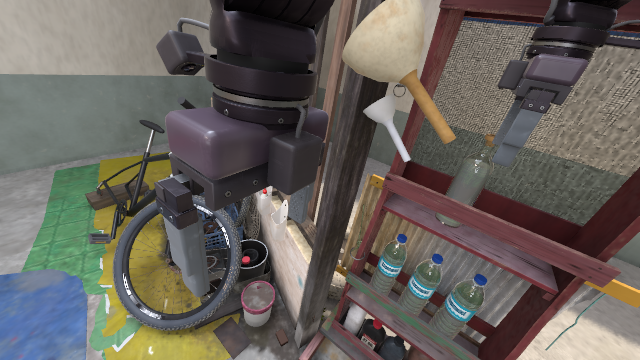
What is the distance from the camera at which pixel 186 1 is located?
93.36 inches

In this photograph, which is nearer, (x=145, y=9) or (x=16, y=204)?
(x=16, y=204)

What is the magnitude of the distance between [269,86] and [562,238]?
0.949 metres

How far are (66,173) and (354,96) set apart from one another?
2675 millimetres

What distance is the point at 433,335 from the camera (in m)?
0.783

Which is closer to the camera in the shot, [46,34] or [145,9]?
[46,34]

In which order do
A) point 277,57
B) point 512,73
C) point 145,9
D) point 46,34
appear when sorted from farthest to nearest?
point 145,9, point 46,34, point 512,73, point 277,57

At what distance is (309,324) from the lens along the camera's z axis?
3.541 ft

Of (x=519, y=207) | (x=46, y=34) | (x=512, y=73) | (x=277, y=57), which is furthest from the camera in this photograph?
(x=46, y=34)

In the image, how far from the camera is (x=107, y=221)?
5.353 feet

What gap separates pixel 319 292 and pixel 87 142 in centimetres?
264.0

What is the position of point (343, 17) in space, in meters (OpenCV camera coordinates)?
(0.074, -0.513, 0.736)

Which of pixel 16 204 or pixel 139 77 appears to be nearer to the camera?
pixel 16 204

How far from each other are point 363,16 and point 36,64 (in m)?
2.627

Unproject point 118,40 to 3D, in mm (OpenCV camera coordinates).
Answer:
(-1803, -1248, 2086)

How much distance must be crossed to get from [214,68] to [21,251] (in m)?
2.119

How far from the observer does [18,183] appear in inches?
71.22

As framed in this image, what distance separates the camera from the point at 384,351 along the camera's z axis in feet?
3.267

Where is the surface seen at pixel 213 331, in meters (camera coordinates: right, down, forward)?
(-0.526, 0.748, 1.150)

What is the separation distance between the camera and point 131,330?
110.2cm

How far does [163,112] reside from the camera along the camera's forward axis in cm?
261.8

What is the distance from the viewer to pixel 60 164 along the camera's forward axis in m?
2.098

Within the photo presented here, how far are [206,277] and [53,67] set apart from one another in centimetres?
280.3
